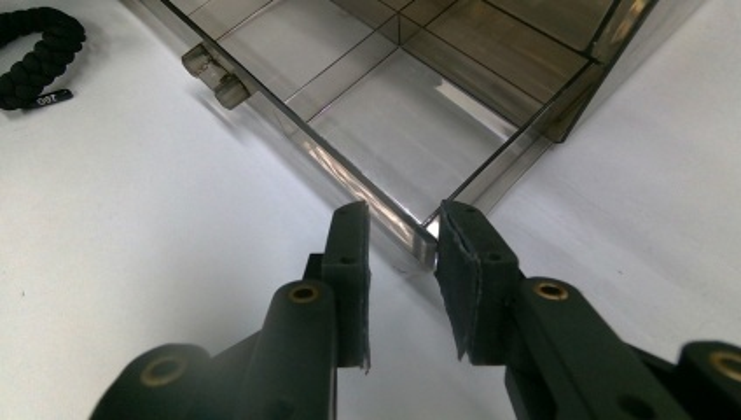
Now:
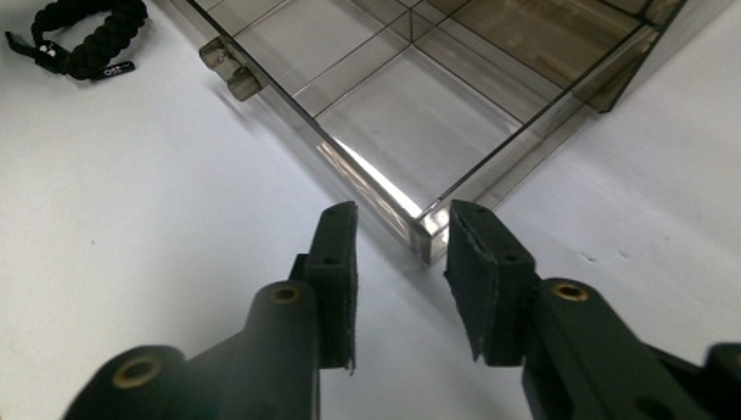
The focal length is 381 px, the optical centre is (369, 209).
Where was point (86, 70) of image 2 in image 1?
[15, 100]
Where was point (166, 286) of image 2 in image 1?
[108, 340]
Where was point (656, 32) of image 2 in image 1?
[601, 70]
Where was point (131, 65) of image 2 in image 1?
[68, 93]
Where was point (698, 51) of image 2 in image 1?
[645, 79]
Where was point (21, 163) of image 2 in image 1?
out of view
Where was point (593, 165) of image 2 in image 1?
[548, 197]
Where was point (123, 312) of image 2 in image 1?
[58, 372]
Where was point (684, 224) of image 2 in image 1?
[636, 257]
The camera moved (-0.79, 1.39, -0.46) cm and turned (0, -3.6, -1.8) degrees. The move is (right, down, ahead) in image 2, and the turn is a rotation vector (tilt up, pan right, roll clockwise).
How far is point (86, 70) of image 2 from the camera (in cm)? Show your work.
Match in image 1: (15, 100)
Lens distortion: small
With the camera's turn undone = (15, 100) rotated by (0, 3.6, 1.8) degrees = (61, 96)
Disparity in y = 96 − 70 = 26 px
Pixels from centre = 96 − 209 = -113 px
Depth = (focal length × move down − pixels from centre × move ahead) ÷ disparity = (381 × 1.39 − (-113) × (-0.46)) ÷ 26 = (529.59 − 51.98) ÷ 26 = 477.61 ÷ 26 = 18.4 cm
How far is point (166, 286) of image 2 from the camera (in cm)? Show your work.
Match in image 1: (108, 340)
Lens distortion: small
With the camera's turn undone = (108, 340) rotated by (0, 3.6, 1.8) degrees = (138, 327)
Disparity in y = 327 − 286 = 41 px
Pixels from centre = 327 − 209 = 118 px
Depth = (focal length × move down − pixels from centre × move ahead) ÷ disparity = (381 × 1.39 − 118 × (-0.46)) ÷ 41 = (529.59 − (-54.28)) ÷ 41 = 583.87 ÷ 41 = 14.2 cm
